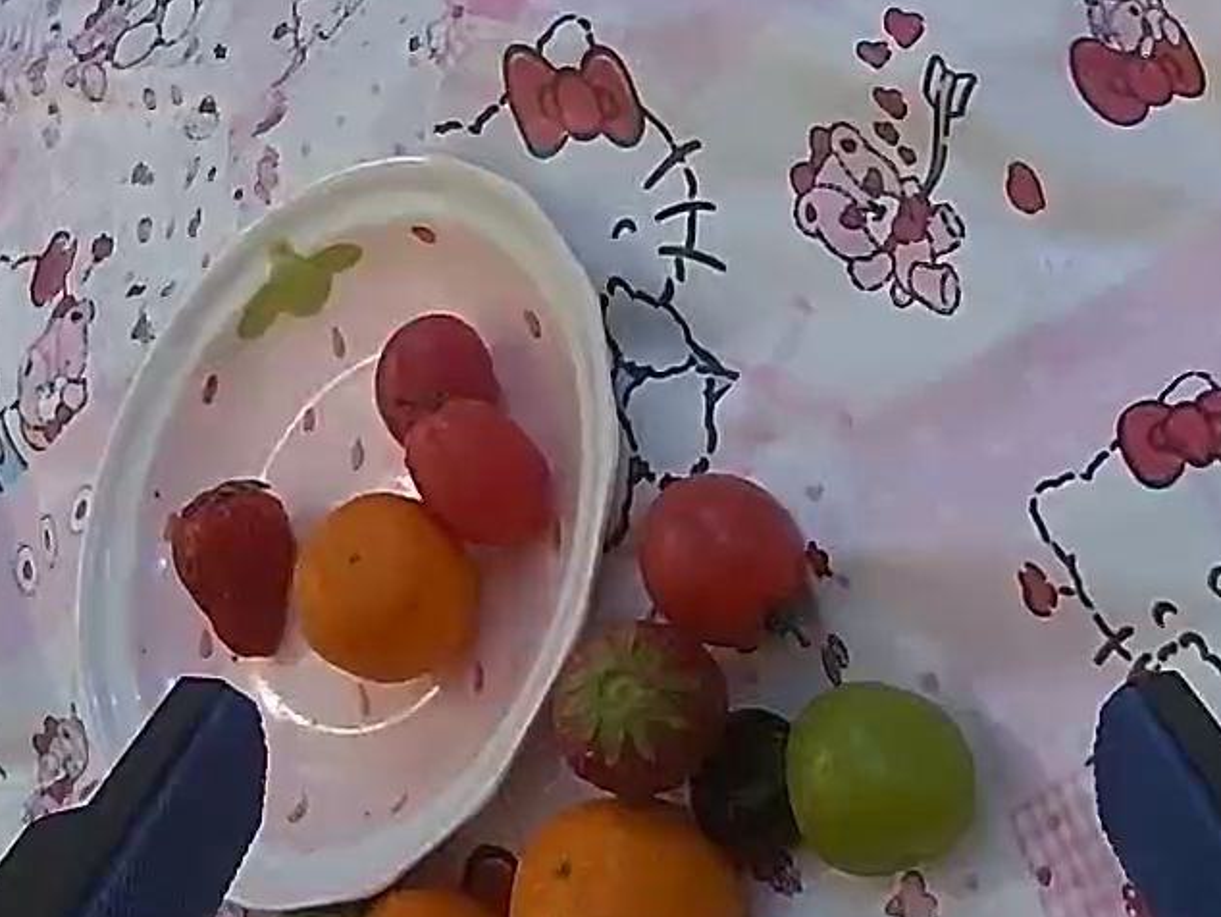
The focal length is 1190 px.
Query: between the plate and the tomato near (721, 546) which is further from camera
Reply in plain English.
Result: Comparing the tomato near (721, 546) and the plate, the more distant object is the plate.
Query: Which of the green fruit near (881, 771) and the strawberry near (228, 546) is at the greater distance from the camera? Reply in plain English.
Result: Between the green fruit near (881, 771) and the strawberry near (228, 546), the object deeper in the scene is the strawberry.
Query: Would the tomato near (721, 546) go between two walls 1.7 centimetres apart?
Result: nope
